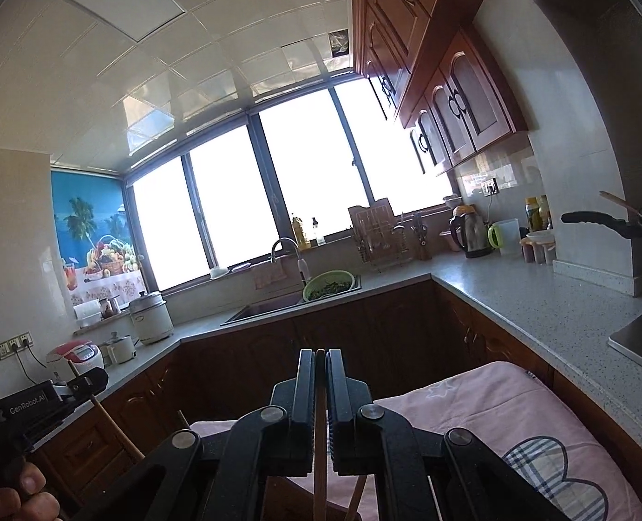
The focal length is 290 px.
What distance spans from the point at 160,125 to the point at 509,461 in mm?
2507

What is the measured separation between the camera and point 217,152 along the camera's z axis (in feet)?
7.054

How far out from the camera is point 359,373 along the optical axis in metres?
1.397

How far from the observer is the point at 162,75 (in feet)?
3.956

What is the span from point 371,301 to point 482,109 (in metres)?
0.988

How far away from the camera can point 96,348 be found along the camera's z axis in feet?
3.423

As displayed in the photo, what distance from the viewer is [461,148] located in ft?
3.604

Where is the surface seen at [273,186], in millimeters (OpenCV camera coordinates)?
(-354, -564, 2107)

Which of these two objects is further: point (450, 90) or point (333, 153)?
point (333, 153)

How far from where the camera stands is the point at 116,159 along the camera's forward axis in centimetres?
191.2

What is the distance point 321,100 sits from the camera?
6.590ft

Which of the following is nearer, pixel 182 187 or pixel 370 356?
pixel 370 356

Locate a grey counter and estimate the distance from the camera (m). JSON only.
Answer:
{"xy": [543, 299], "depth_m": 0.576}

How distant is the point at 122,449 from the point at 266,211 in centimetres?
184.0

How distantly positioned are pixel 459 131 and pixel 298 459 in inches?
52.67

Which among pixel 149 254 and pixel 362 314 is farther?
pixel 149 254

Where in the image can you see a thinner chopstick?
(320, 475)

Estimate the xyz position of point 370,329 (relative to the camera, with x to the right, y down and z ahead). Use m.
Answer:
(0.244, 0.336, 1.366)

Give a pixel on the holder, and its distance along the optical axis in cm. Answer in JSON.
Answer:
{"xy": [285, 517], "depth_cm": 17.3}

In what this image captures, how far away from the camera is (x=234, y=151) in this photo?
2.133 m
